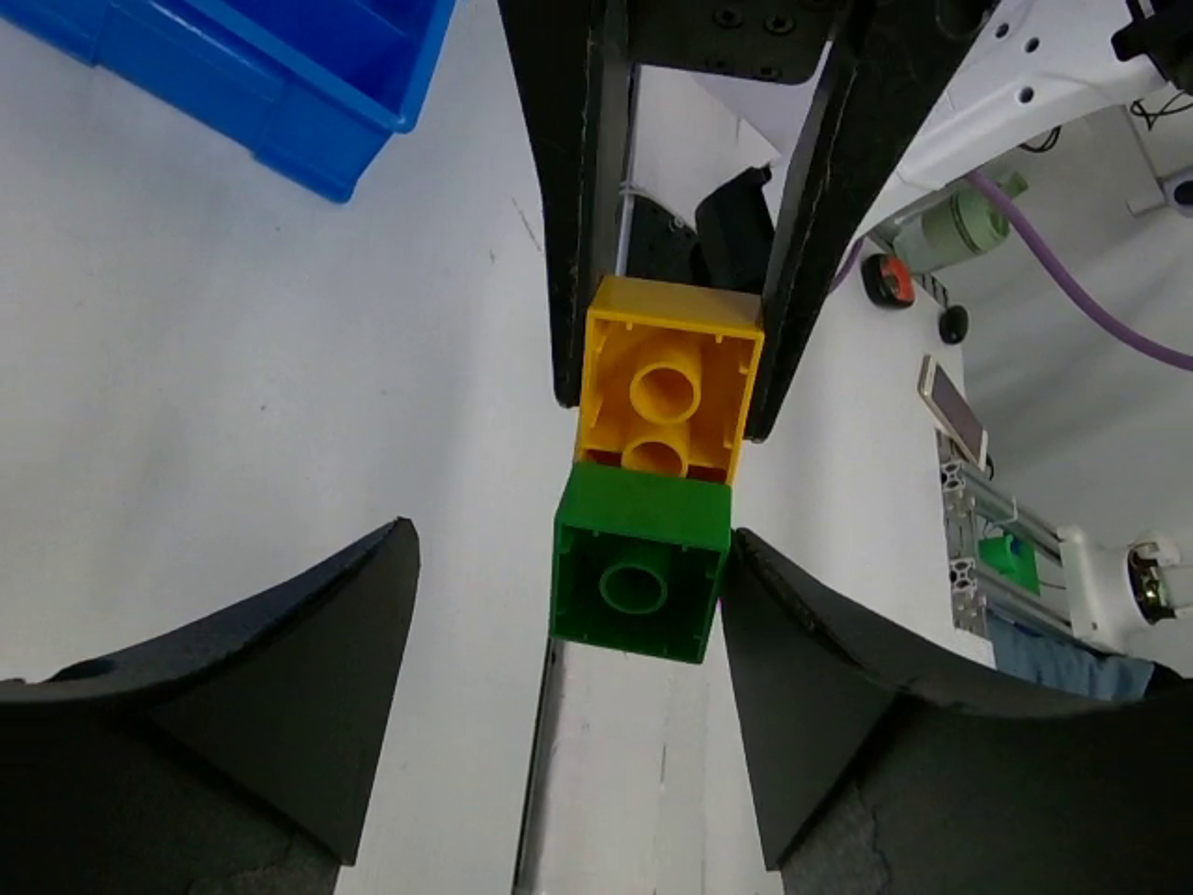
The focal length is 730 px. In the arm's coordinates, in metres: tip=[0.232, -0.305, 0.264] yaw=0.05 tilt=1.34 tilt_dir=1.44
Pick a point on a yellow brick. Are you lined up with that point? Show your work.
Yellow brick: at (671, 383)
Spot straight below the gripper: (565, 538)
Gap right in the picture ~ 0.004 m
Gap up in the picture ~ 0.025 m
Picture right, in the arm's axes = (cos(yaw), sin(yaw)) = (cos(0.05), sin(0.05)) = (0.999, 0.050)
Picture up, in the arm's axes = (-sin(yaw), cos(yaw)) = (-0.050, 0.999)
Move = gap right * picture right + gap up * picture up = 0.004 * (0.999, 0.050) + 0.025 * (-0.050, 0.999) = (0.003, 0.025) m
Goal = tip + move = (0.232, -0.305) + (0.003, 0.025) = (0.235, -0.280) m
Distance to move = sqrt(0.003**2 + 0.025**2) = 0.025 m
Lined up (within 0.02 m)? 0.025 >= 0.02, so no
